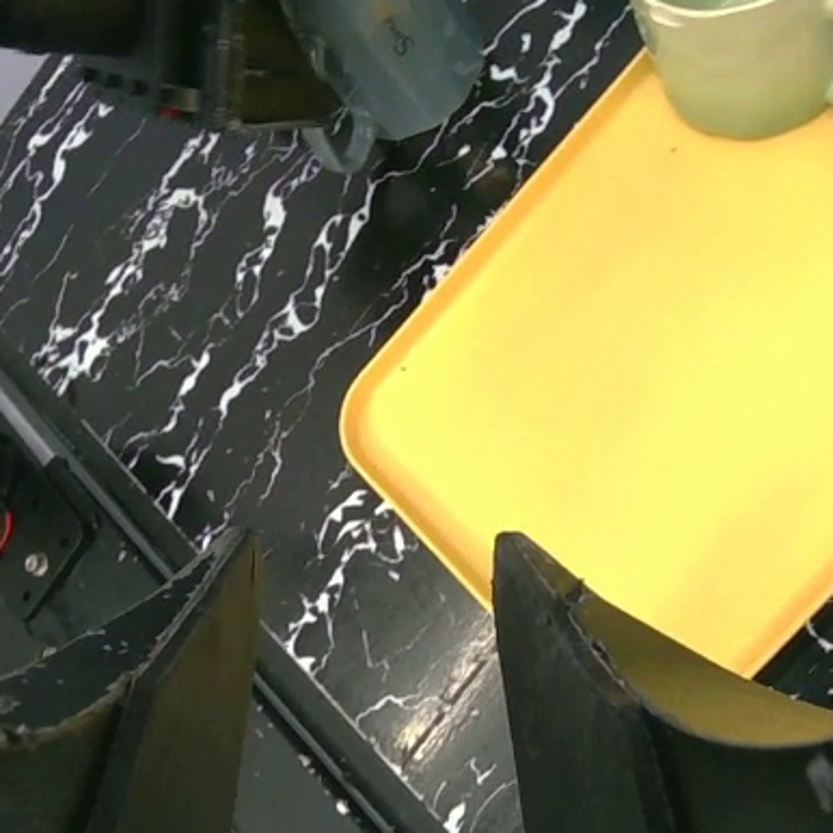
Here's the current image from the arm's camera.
Query: Relative to the point where the closed fingertips meet, find the position of the mug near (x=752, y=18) along the camera axes x right, y down, z forward. Give the answer in m.
Result: 0.133, -0.169, 0.148
